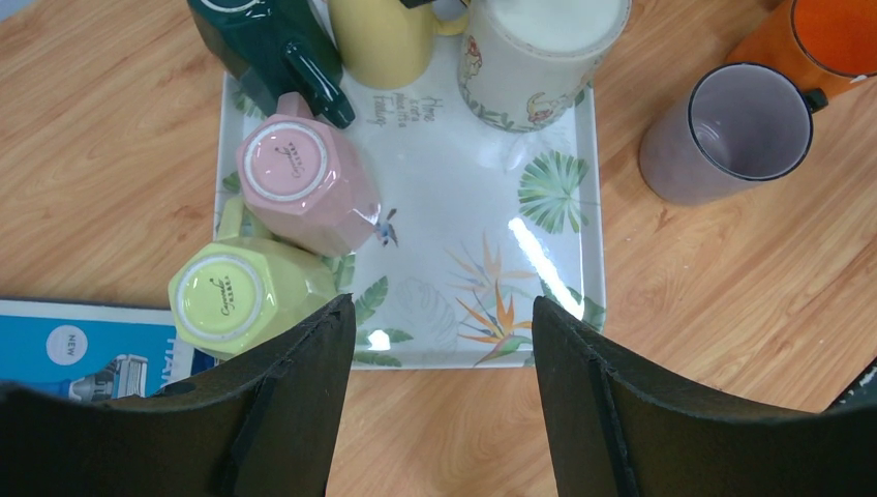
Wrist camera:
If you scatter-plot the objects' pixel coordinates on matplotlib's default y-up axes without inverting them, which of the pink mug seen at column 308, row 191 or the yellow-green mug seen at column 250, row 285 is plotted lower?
the pink mug

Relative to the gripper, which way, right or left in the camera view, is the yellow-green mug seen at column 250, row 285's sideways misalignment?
left

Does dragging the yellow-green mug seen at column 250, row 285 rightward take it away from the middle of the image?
no

